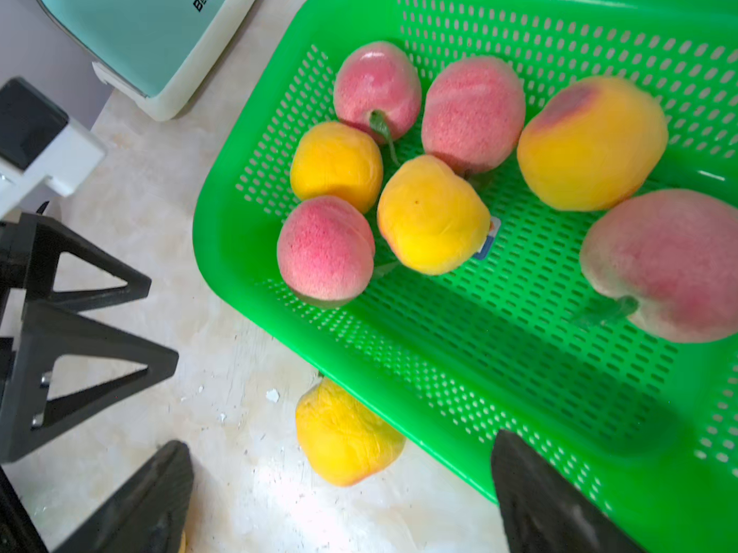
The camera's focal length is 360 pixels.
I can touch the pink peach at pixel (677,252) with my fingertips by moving 17.2 centimeters to the right, 0.7 centimeters up and 10.4 centimeters forward.
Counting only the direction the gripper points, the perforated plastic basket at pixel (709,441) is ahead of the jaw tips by 7.8 centimeters.
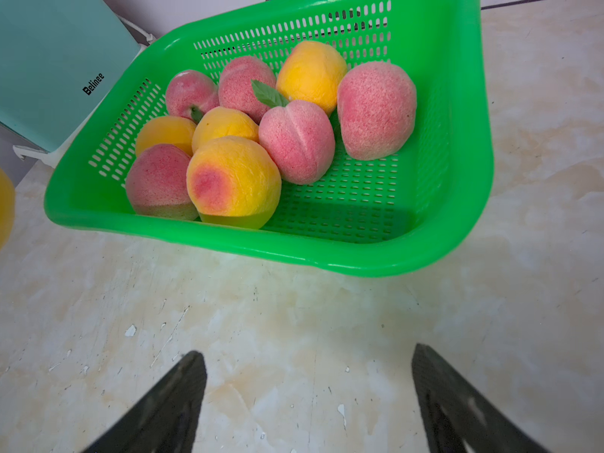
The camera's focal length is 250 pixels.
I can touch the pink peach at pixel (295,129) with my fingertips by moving 1.4 centimeters to the left, 5.4 centimeters up and 17.0 centimeters forward.
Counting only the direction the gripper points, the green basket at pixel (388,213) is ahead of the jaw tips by 15.2 centimeters.
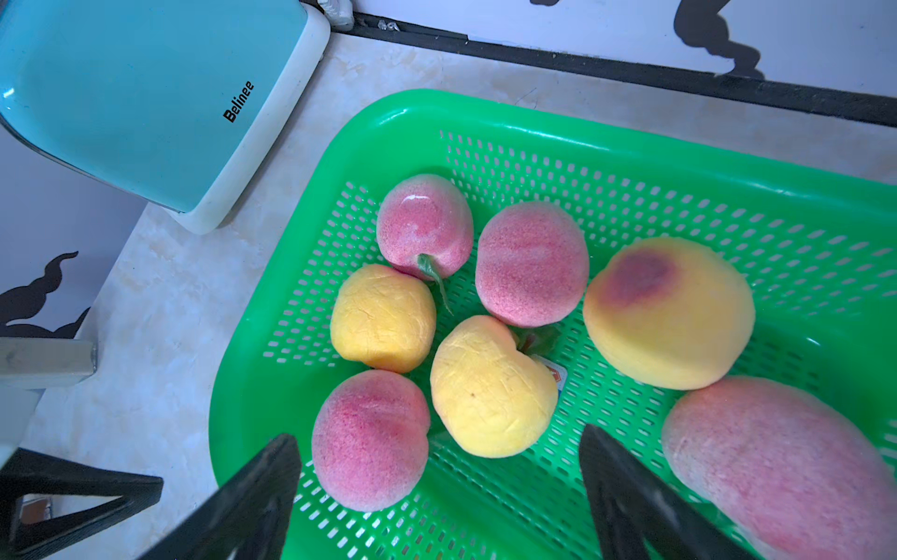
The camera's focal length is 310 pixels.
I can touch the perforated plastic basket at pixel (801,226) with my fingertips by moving 16.2 centimeters to the right, 4.2 centimeters up and 7.4 centimeters forward.
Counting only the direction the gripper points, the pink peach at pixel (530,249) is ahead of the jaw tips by 10.5 centimeters.
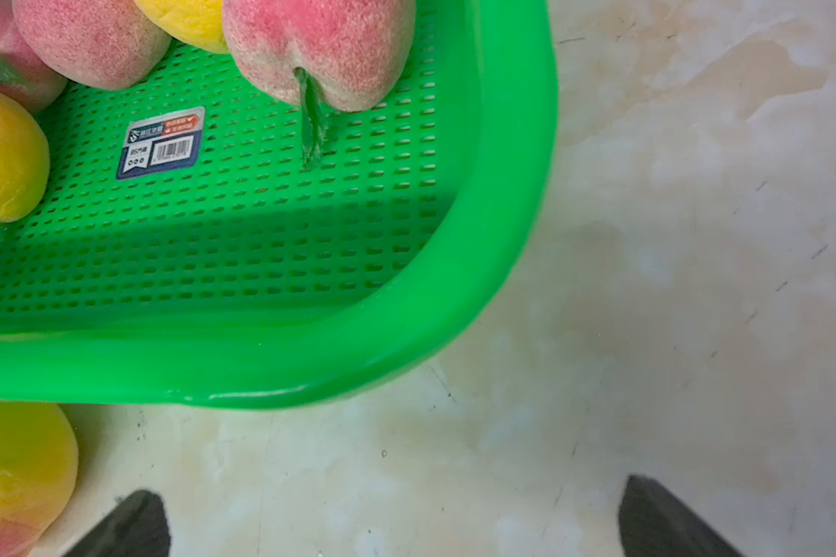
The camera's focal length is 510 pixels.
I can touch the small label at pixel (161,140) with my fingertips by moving 13.2 centimeters to the left, 0.3 centimeters up and 20.9 centimeters forward.
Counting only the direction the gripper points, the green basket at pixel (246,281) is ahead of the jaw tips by 13.4 centimeters.
